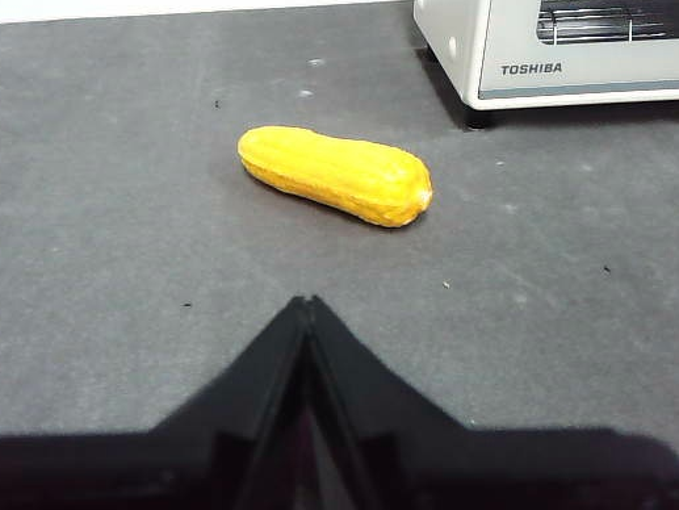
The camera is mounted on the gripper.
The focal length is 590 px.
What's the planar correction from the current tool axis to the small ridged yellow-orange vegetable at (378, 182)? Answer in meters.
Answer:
right by 0.040 meters, down by 0.038 meters
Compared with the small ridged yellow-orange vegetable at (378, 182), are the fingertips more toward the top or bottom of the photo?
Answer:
bottom
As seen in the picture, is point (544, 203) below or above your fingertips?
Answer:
above
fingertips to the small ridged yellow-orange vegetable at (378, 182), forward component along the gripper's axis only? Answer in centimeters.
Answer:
roughly 20.6 centimeters
